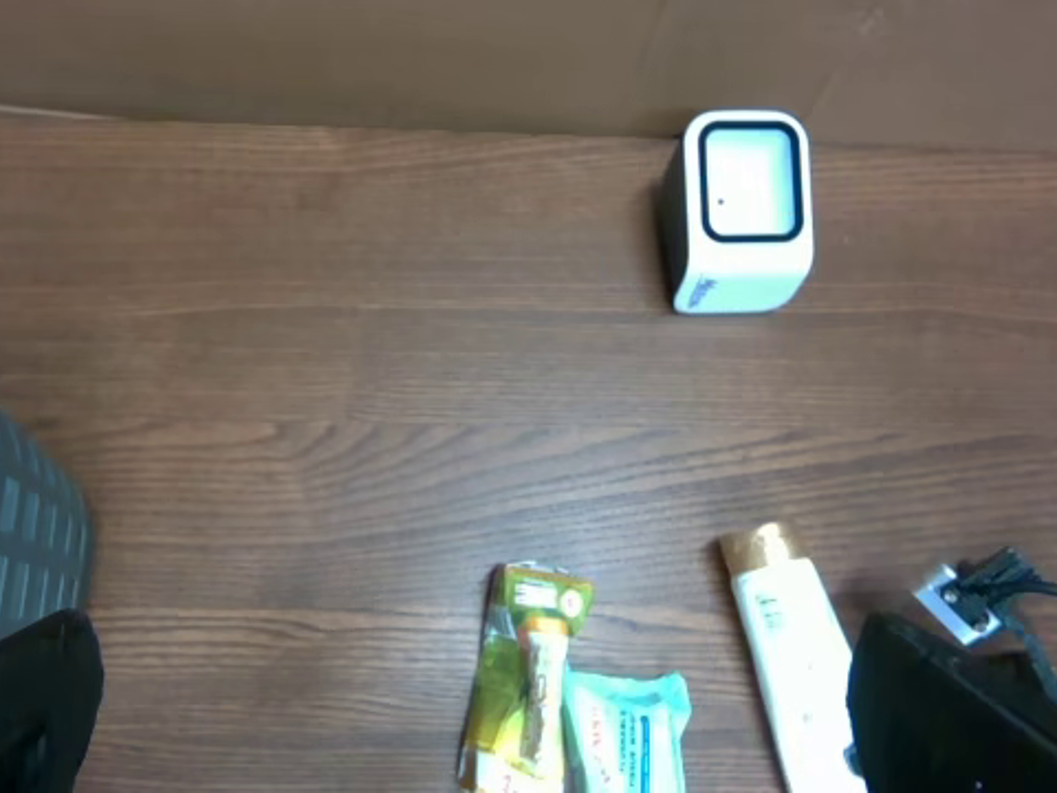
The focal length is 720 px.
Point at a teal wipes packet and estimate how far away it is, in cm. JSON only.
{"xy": [624, 714], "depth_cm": 40.7}
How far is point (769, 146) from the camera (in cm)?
48.9
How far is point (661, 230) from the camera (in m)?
0.56
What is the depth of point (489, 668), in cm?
42.5
